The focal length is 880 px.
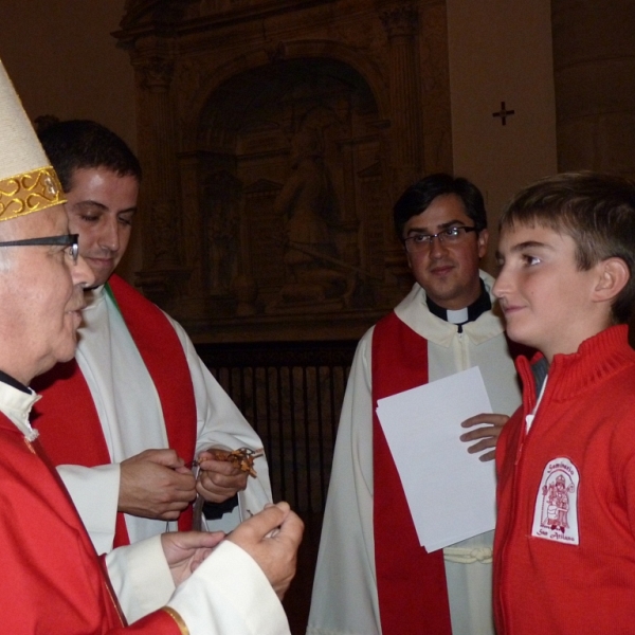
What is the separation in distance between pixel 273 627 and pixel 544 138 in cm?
654

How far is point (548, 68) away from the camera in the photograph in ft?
24.0

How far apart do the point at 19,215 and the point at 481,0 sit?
699 cm

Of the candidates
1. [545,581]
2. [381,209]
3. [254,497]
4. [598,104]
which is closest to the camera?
[545,581]

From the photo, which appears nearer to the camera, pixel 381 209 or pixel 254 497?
pixel 254 497

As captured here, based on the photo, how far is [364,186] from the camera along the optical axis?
9.43 m

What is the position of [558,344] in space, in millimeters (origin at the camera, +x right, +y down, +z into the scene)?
(558, 63, 2033)

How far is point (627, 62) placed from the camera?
6.45 meters

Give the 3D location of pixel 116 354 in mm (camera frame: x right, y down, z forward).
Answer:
(-638, 116, 2791)

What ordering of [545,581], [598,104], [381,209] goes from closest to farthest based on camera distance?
[545,581], [598,104], [381,209]

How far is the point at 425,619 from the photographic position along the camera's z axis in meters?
3.17

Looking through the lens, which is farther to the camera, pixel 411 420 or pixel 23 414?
pixel 411 420

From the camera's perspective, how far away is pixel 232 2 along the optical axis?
9.34m

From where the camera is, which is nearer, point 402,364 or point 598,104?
point 402,364

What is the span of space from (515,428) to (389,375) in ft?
3.64

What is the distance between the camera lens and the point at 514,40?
7492 millimetres

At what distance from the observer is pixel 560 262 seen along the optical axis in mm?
2025

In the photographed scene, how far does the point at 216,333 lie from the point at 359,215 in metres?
2.03

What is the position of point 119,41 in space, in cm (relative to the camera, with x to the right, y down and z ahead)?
(-222, -309, 983)

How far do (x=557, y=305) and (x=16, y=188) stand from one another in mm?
1205

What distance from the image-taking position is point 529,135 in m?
7.41

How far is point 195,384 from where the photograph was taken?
117 inches

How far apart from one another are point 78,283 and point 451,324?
195 centimetres
